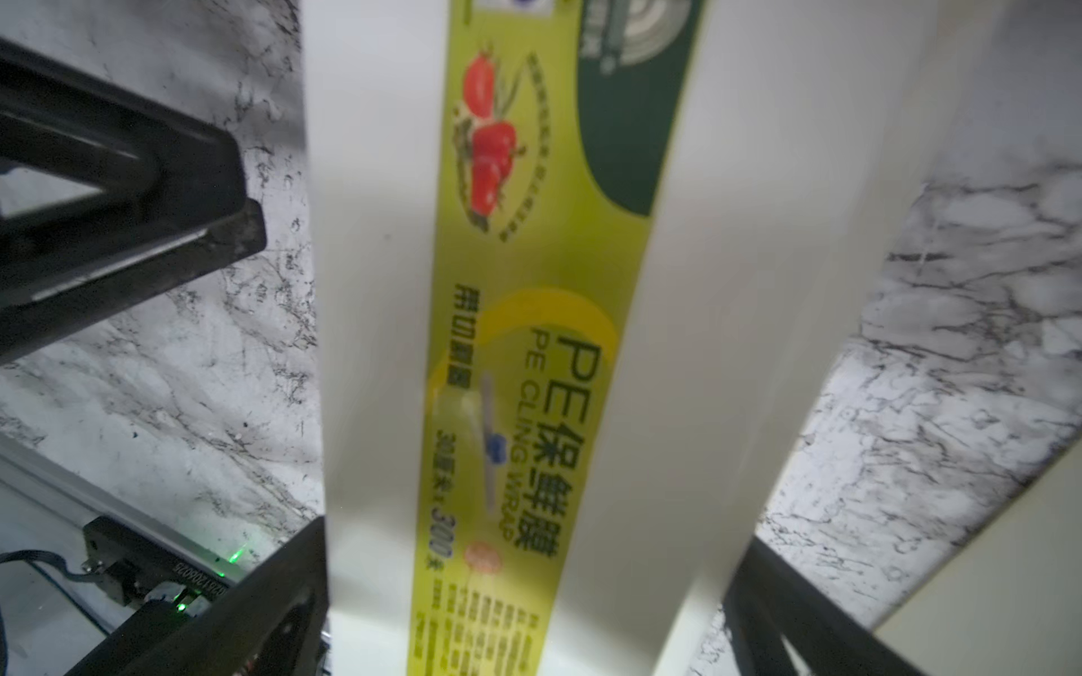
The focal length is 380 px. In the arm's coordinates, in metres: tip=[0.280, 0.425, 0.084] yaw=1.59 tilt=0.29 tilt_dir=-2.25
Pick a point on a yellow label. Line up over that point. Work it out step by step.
Yellow label: at (527, 362)
Spot straight below the gripper: (531, 546)
Gap right in the picture ~ 0.003 m
Gap up in the picture ~ 0.054 m
Picture right, in the arm's axes = (cos(yaw), sin(yaw)) = (cos(1.59), sin(1.59)) = (-0.019, 1.000)
Picture up, in the arm's axes = (-sin(yaw), cos(yaw)) = (-1.000, -0.019)
Move = gap right * picture right + gap up * picture up = 0.003 * (-0.019, 1.000) + 0.054 * (-1.000, -0.019) = (-0.054, 0.002) m
New position = tip + move = (0.280, 0.425) + (-0.054, 0.002) = (0.226, 0.427) m
Distance to move = sqrt((-0.054)**2 + 0.002**2) = 0.054 m
Lined up before moving (within 0.02 m)? 0.054 >= 0.02, so no
